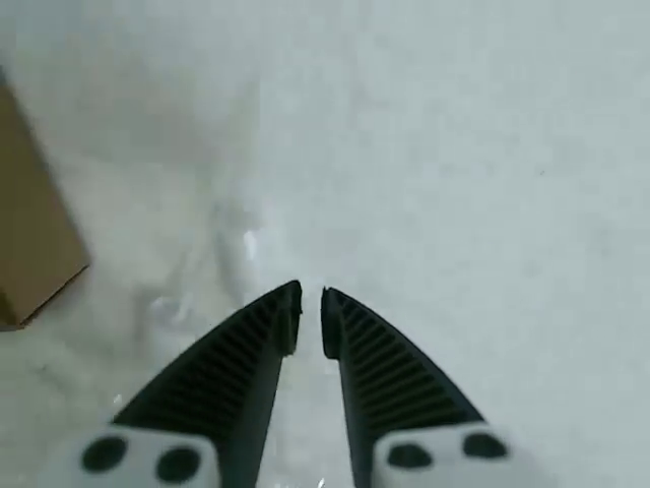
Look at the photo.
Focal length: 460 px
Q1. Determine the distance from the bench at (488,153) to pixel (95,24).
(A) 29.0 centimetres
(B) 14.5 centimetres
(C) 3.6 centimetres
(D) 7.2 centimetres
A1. (B) 14.5 centimetres

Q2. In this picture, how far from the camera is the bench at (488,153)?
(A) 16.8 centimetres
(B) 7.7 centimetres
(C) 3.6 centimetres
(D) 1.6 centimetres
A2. (A) 16.8 centimetres

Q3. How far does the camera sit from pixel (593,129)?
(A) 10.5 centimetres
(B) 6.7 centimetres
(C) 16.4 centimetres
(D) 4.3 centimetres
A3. (C) 16.4 centimetres

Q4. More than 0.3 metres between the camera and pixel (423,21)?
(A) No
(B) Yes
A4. (A) No

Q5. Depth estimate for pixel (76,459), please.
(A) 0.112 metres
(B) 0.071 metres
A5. (B) 0.071 metres

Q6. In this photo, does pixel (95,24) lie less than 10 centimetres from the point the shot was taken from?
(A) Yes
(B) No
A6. (B) No

